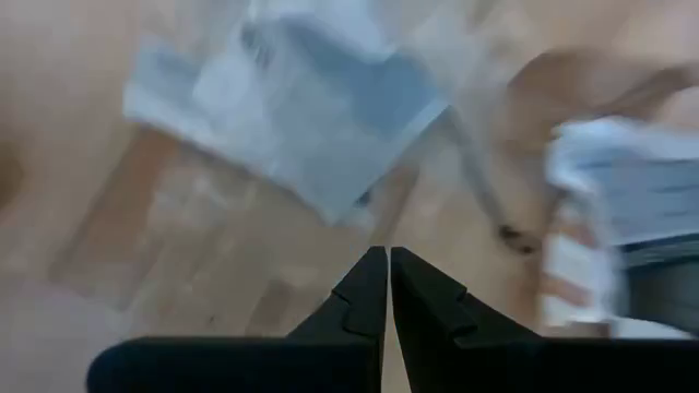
Checking: how far is point column 18, row 68 from my camera right now?
Answer: That's 5.0 in.
Is distance camera to point column 354, row 218 smaller than 4 in? Yes or no?
Answer: No
Is point column 569, row 290 out past 13 in from the camera? Yes or no?
Answer: No
How far away from the viewer does point column 334, row 70 sit?
Answer: That's 6.1 in.
Report the depth value at point column 152, row 248.
Answer: 5.3 in, roughly.
What is the distance between the camera and point column 213, row 40?
Answer: The camera is 5.7 in from point column 213, row 40.
Estimate how far point column 213, row 40 lies from point column 354, row 218 in the physical scene.
Answer: They're about 3.7 in apart.
Report the point-to-point distance between point column 18, row 68 and point column 569, row 290.
Answer: Approximately 9.8 in.
